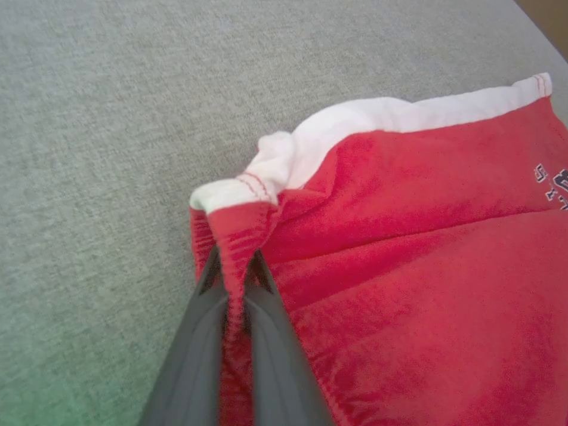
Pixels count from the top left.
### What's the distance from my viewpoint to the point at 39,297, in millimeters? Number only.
76

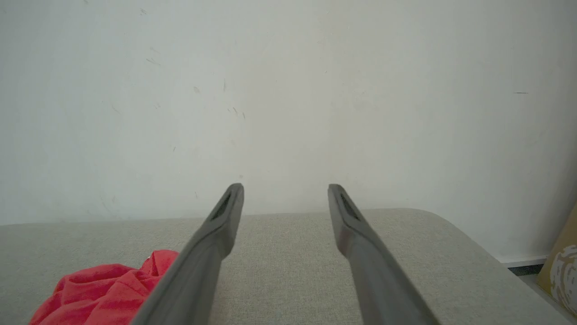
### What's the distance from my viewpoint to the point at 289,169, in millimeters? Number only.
551

